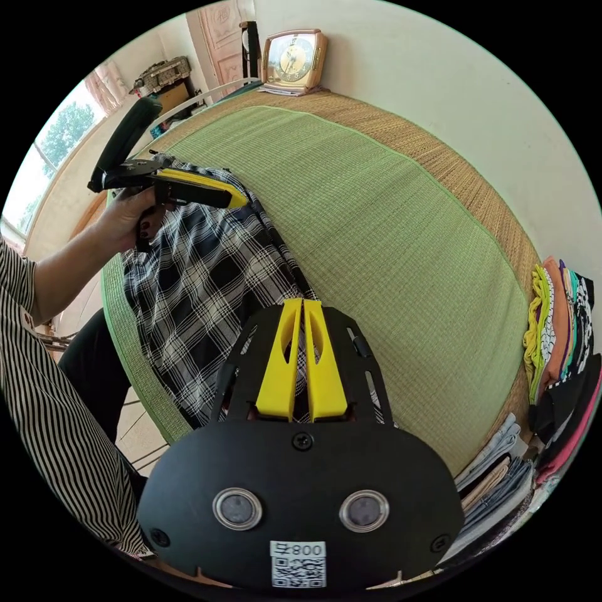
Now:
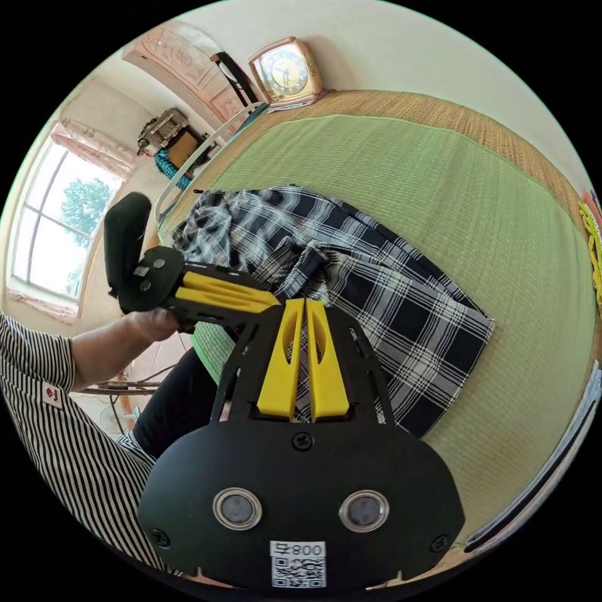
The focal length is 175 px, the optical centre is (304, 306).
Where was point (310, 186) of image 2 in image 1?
[240, 176]
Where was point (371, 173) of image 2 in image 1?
[299, 177]
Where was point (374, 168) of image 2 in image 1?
[304, 174]
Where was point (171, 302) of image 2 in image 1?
moved
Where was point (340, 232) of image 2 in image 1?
[241, 226]
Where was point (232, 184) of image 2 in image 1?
[184, 153]
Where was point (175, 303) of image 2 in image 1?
moved
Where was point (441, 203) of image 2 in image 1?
[350, 221]
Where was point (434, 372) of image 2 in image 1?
hidden
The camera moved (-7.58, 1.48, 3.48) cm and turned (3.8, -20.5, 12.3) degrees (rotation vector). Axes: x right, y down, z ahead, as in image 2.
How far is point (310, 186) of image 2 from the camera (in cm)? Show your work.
Same point in image 1: (240, 176)
Lens distortion: too large to triangulate
Depth by eye ≈ 28.8 cm
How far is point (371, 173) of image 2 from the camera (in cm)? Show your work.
Same point in image 1: (299, 177)
Lens distortion: too large to triangulate
Depth by eye ≈ 24.0 cm
